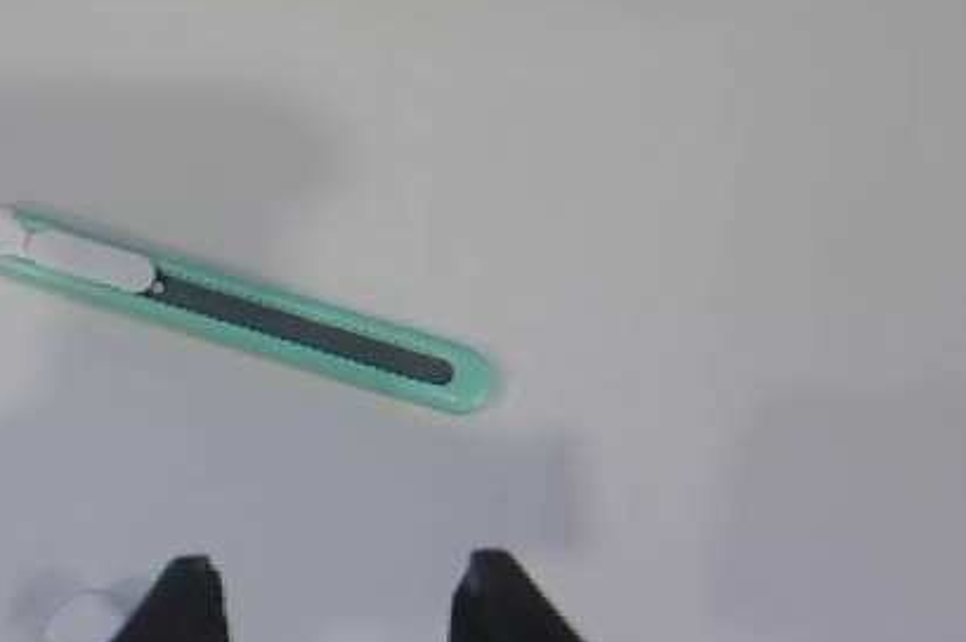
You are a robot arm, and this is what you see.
<question>Gust hitting the green knife at (x=218, y=305) on its outward-facing side: would it move left or right in the photo?</question>
<answer>right</answer>
<question>Would panning the wrist camera slightly right bring the green knife at (x=218, y=305) nearer the image centre?</question>
<answer>no</answer>
